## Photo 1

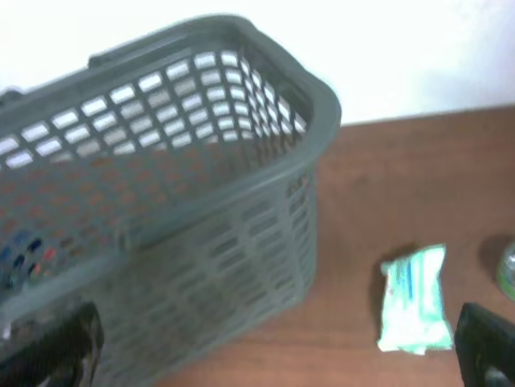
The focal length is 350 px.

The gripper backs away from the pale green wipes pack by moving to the left.
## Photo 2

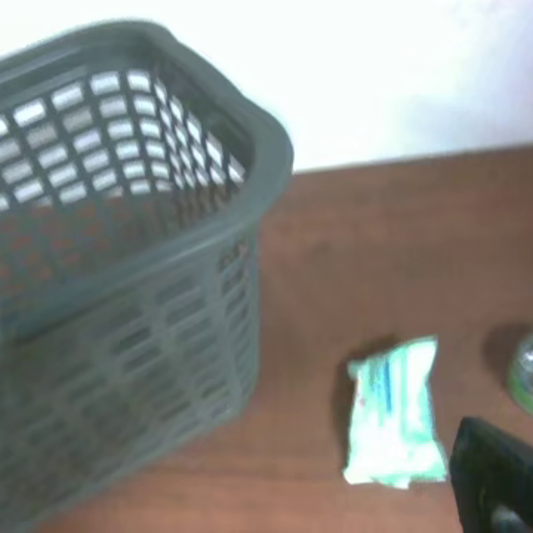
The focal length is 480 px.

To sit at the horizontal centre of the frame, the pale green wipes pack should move left.
